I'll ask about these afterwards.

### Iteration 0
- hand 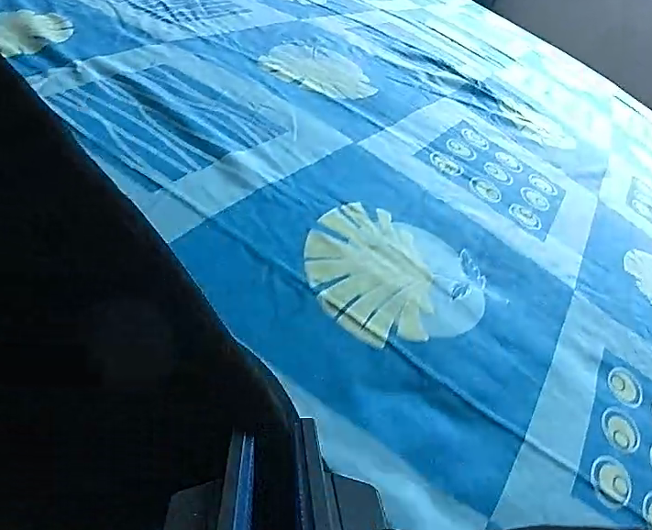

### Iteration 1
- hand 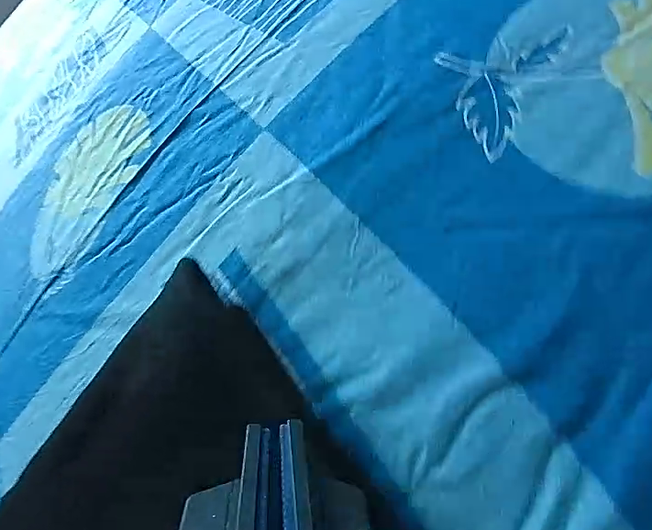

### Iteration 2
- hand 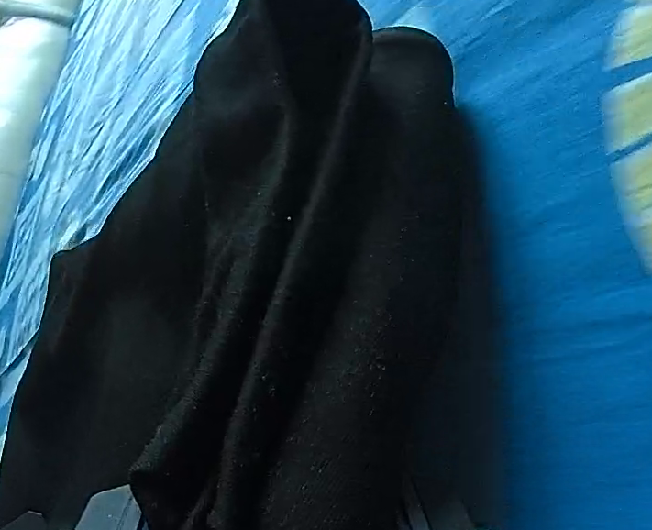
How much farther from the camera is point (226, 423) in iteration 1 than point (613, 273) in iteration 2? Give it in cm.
7.0 centimeters
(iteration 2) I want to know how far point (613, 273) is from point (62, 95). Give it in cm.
132.8 centimeters
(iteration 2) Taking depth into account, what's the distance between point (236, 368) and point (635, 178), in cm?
9.6 centimeters
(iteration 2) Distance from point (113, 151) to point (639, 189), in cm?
53.6 centimeters
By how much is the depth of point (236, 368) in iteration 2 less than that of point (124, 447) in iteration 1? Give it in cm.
9.7 centimeters
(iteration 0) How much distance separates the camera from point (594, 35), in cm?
249.4 centimeters
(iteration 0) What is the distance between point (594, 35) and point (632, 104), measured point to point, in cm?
164.2 centimeters
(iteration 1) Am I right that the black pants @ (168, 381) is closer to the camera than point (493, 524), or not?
No
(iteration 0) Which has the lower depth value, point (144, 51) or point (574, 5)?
Point (144, 51)
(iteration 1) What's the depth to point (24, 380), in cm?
28.3 centimeters
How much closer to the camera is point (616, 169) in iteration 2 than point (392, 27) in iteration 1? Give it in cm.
12.1 centimeters
